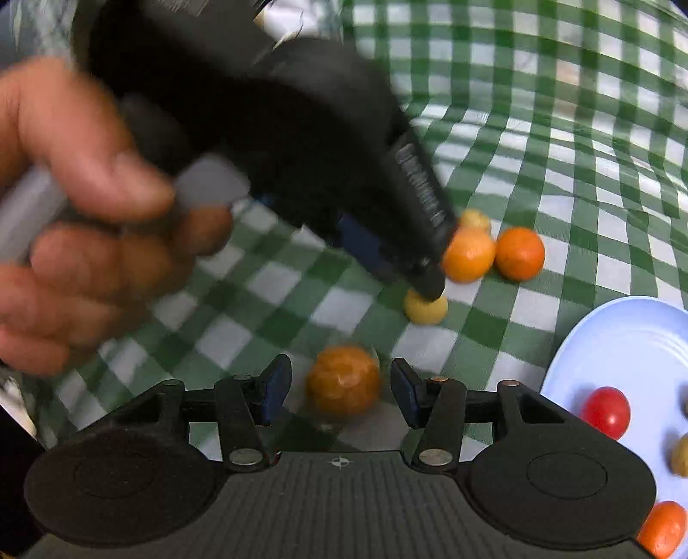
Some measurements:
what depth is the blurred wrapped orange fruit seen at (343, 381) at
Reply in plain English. Roughly 125 millimetres from the viewpoint.
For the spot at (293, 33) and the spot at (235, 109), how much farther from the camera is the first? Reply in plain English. My estimate is 309 millimetres.
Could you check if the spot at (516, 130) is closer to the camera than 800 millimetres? Yes
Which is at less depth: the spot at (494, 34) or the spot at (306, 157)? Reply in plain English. It's the spot at (306, 157).
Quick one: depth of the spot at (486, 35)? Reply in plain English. The spot at (486, 35) sits about 297 millimetres away.
